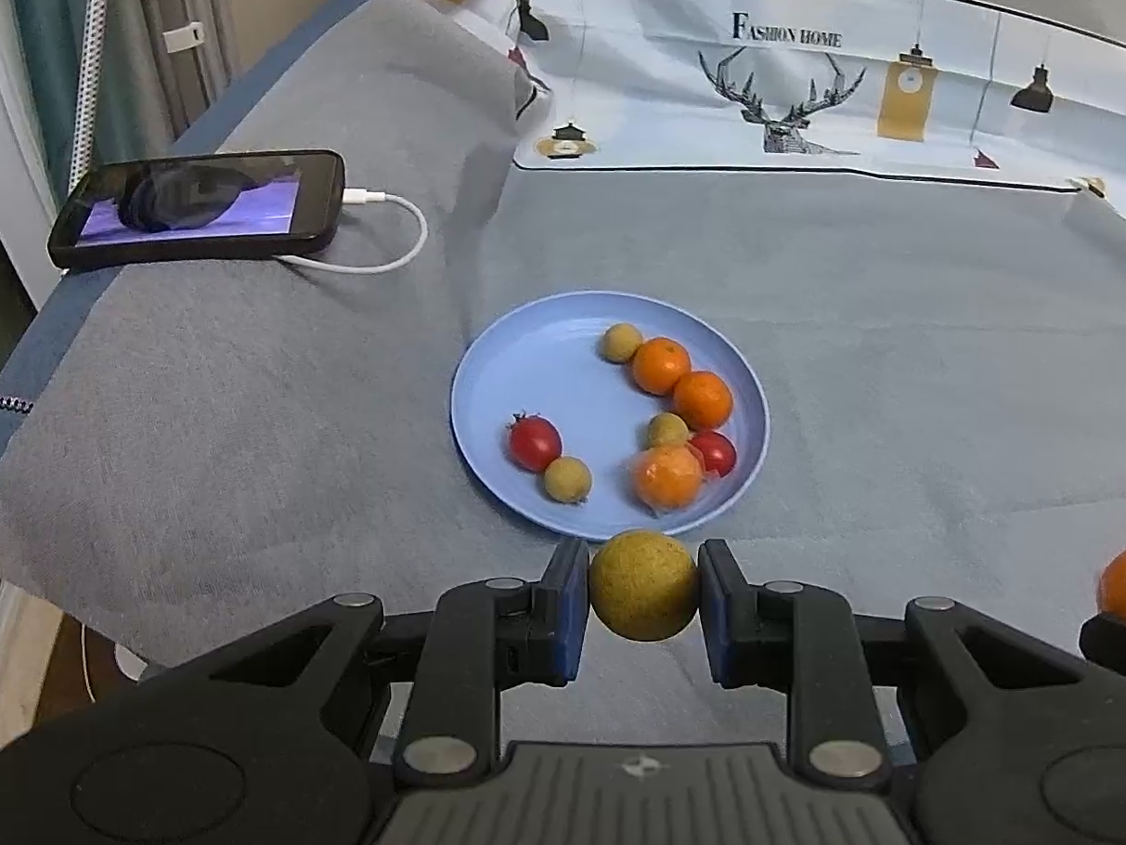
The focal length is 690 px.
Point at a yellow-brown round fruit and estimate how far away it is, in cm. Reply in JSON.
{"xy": [643, 573], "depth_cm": 12.9}
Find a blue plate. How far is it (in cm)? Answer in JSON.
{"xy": [535, 359], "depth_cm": 45.6}
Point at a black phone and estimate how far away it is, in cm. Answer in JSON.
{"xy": [226, 204], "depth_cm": 28.6}
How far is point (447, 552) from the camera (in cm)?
33.8
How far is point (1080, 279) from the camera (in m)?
0.607
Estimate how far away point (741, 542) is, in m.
0.396
